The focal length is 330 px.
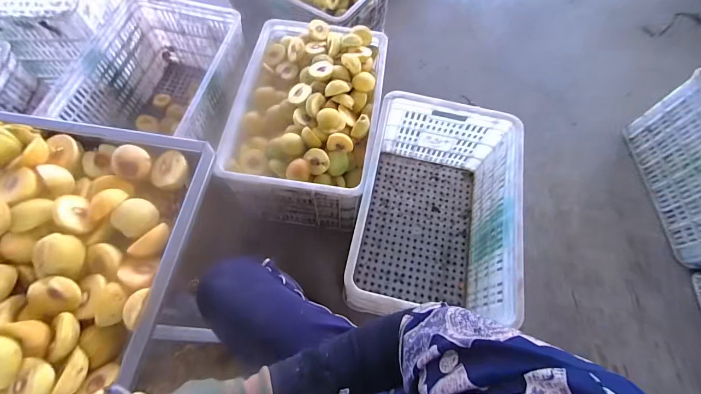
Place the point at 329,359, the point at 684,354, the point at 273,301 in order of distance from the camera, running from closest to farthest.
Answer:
the point at 329,359 → the point at 273,301 → the point at 684,354

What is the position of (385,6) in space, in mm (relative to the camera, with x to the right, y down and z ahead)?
(120, -658, 1143)

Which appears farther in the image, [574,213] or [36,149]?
[574,213]

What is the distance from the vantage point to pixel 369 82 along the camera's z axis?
2.795 ft

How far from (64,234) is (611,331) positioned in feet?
3.995

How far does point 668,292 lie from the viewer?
0.912m

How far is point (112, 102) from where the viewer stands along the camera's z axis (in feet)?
3.168

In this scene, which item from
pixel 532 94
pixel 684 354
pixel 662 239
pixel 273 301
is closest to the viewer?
pixel 273 301

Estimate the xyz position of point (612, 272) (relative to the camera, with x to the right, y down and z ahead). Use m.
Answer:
(0.734, 0.210, 0.925)

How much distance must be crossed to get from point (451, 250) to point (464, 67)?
712 millimetres

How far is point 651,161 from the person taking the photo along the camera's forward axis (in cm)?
102.3

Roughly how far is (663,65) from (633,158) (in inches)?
14.89

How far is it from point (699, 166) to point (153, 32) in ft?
5.342

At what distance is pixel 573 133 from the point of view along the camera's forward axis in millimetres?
1161

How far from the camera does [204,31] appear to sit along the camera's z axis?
102.2 cm

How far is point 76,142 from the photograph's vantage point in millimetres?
563

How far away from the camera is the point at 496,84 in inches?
48.32

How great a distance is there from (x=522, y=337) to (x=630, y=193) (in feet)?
3.659

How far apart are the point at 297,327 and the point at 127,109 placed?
95.1cm

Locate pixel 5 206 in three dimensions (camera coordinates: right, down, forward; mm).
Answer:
(-478, 13, 458)

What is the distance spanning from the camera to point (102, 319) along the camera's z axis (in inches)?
17.63

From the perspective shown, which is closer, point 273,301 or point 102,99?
point 273,301

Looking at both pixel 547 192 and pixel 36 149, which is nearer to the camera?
pixel 36 149
